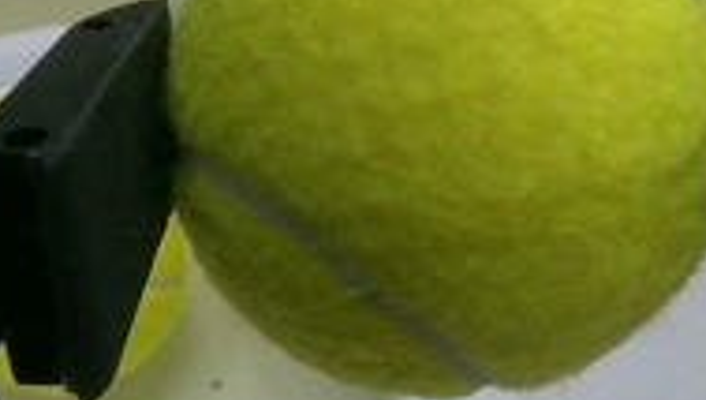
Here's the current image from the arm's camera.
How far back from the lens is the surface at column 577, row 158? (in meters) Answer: Close to 0.077 m.
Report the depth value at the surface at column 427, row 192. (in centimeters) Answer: Close to 7.9 cm.
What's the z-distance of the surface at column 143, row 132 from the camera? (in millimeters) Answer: About 95 mm from the camera.
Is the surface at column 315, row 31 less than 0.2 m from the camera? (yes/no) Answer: Yes.
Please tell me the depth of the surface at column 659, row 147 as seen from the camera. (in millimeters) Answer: Somewhere near 80 mm.
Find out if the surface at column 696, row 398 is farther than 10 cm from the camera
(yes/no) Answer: Yes.
